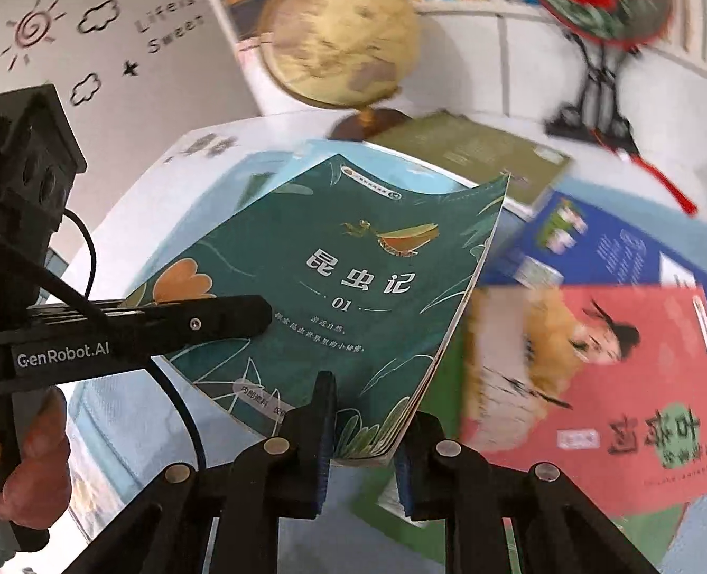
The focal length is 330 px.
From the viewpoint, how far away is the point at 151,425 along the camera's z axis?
25.0 centimetres

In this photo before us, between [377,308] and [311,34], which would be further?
[311,34]

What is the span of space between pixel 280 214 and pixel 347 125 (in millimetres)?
328

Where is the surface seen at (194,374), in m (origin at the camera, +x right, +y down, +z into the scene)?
(-0.068, 0.037, 0.124)

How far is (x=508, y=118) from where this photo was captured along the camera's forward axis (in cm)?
41.9

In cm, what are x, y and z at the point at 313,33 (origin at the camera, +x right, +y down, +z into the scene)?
(-4.2, -26.6, 26.3)

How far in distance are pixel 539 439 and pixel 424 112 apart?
1.626 ft

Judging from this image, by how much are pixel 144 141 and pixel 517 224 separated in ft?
5.558

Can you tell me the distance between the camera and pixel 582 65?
28.6 centimetres

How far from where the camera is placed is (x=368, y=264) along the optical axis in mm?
181

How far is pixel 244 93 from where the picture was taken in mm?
1725

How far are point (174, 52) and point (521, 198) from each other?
6.103 ft

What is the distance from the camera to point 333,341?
0.143m

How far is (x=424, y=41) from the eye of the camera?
380 millimetres

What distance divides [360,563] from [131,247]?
55.5 centimetres

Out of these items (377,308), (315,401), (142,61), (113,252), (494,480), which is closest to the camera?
(494,480)

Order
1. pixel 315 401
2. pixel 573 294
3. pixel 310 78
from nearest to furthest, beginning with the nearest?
1. pixel 315 401
2. pixel 573 294
3. pixel 310 78

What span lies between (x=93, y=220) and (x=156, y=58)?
87.9cm

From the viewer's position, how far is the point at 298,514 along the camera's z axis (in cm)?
6.3

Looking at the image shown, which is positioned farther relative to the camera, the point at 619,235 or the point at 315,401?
the point at 619,235

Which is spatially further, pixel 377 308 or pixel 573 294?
pixel 573 294

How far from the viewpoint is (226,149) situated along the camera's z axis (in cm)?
57.8

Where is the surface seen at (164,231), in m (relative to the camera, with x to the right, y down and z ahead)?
(-0.305, -0.093, 0.458)
